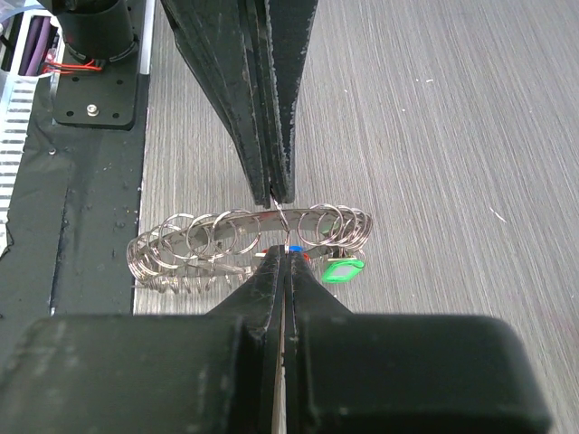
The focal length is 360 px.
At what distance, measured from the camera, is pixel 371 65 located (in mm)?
433

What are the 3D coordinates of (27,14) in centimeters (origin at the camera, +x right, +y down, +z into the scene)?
(-27.5, -21.1, 36.7)

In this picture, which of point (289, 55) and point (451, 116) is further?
point (451, 116)

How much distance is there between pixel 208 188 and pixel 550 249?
0.373 metres

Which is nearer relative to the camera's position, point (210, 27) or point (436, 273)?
point (210, 27)

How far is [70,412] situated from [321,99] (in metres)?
0.402

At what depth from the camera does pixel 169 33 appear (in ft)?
1.287

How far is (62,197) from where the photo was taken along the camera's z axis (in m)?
0.302

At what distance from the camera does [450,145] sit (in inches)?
16.23

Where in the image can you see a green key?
(345, 269)

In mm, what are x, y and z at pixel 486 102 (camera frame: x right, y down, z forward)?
(250, -146, 450)

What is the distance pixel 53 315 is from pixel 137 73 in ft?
0.796

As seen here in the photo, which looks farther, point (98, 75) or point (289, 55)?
point (98, 75)

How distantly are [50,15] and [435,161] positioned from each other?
44.5 cm

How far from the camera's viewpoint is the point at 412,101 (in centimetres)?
42.5

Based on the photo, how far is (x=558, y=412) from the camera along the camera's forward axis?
0.322 meters

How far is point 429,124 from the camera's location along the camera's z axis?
1.370 ft

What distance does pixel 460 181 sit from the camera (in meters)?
0.396
